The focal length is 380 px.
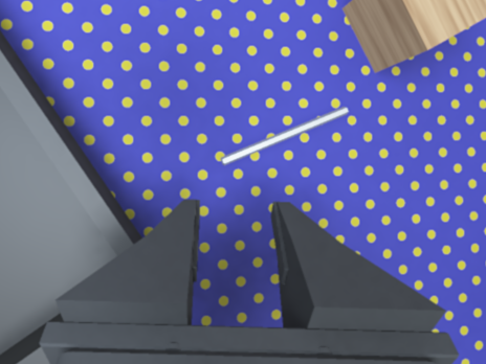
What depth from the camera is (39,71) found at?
158 millimetres

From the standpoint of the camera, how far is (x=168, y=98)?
172mm

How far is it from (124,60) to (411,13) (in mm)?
125

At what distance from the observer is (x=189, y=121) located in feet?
0.576

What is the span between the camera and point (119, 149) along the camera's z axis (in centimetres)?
16.8

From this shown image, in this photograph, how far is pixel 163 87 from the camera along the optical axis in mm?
172

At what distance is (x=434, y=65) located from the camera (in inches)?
8.17

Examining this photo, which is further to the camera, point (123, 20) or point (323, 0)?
point (323, 0)

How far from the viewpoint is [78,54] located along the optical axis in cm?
16.2

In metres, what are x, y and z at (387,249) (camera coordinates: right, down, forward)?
(0.073, 0.034, 0.203)

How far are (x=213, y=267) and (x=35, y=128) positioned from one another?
0.099 m

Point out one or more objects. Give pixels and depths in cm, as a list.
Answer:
- cube (417, 5): 16.1 cm

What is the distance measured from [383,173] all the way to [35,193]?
16.9 centimetres

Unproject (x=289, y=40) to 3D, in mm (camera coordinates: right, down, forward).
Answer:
(23, -71, 187)

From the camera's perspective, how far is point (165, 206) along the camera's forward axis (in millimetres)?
174
